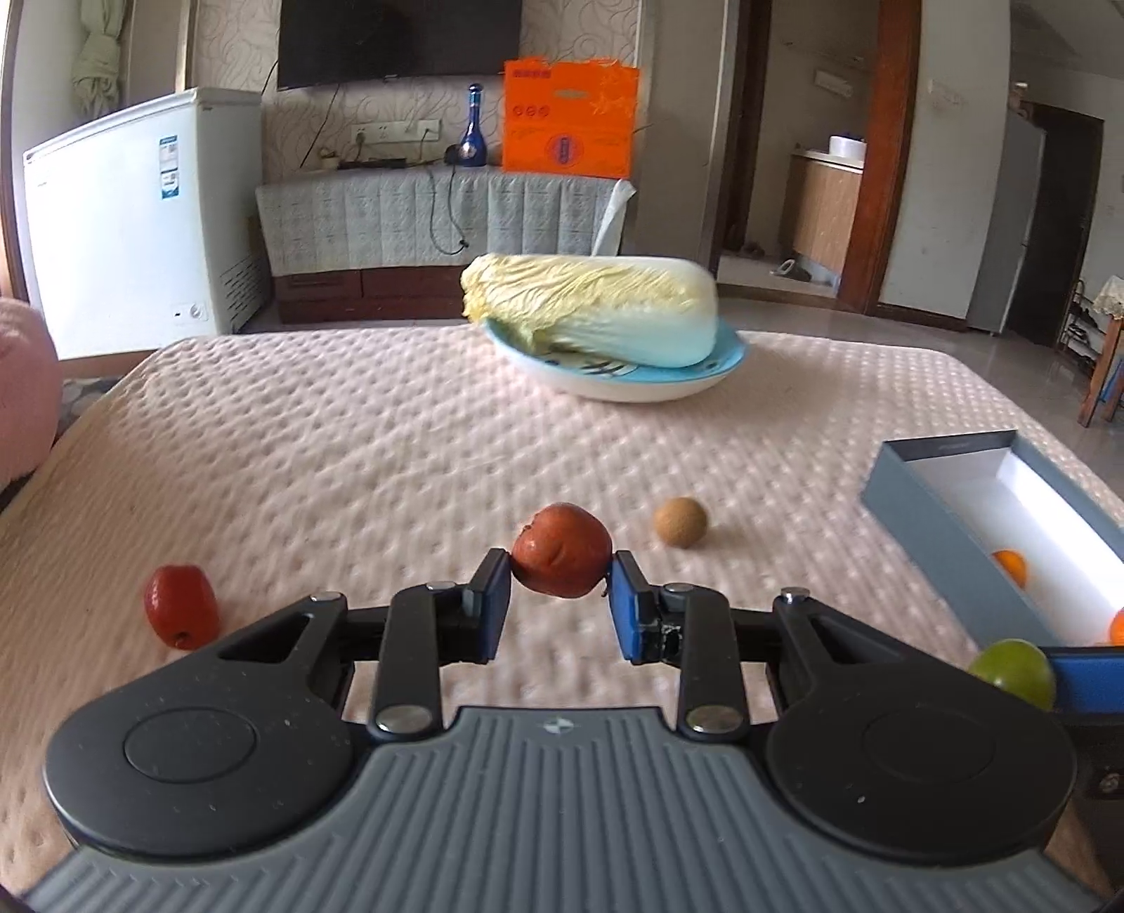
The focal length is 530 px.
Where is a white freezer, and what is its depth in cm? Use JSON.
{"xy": [134, 218], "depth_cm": 111.1}
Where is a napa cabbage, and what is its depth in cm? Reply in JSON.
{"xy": [598, 310], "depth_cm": 36.5}
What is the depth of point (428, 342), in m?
0.424
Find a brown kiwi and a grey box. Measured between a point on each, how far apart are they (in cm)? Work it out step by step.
Brown kiwi: pixel (680, 522), depth ≈ 23.8 cm
Grey box: pixel (935, 520), depth ≈ 21.8 cm
Offset in the image plane ≈ 13.8 cm
Depth offset = 23.8 − 21.8 = 2.0 cm
Distance = √(offset in the image plane² + depth offset²) = √(13.8² + 2.0²) = 13.9 cm
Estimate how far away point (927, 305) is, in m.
2.351
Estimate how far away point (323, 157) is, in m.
1.670
